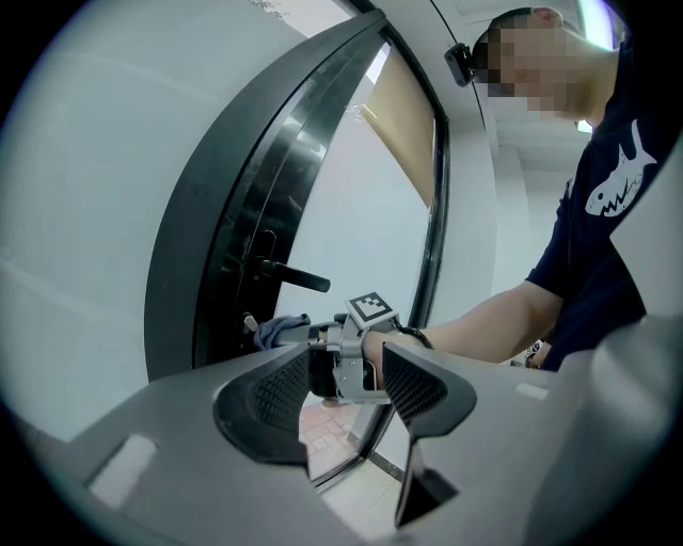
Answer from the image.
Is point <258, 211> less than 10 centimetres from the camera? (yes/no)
No

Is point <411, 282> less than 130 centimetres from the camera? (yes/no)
Yes

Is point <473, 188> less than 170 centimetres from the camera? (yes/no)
Yes

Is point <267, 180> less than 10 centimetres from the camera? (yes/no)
No

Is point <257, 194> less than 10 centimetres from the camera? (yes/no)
No

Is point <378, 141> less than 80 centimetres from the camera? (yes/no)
Yes

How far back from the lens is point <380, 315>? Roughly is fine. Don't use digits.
Twenty-three centimetres

